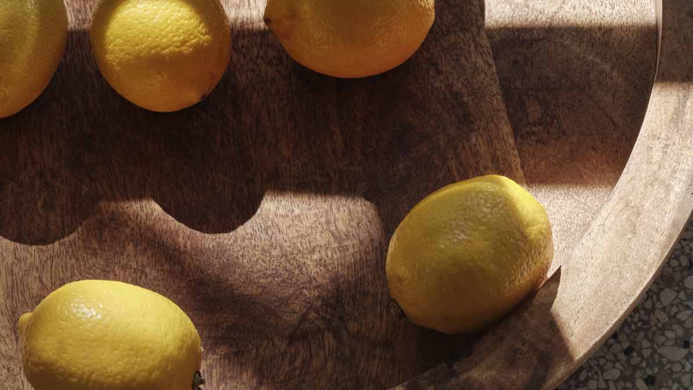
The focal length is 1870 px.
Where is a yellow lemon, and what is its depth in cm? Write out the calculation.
Position in the image: (110, 354)
Edge pixels: (20, 331), (200, 377)
Span in pixels = √((200 − 20)² + (377 − 331)²) = 186 px
True span ≈ 6.2 cm
Depth = focal length × true span ÷ span in pixels = 1870 × 6.2 ÷ 186 = 62.3 cm
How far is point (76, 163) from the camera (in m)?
0.69
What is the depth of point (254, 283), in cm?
67.2
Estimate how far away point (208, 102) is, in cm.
69.6
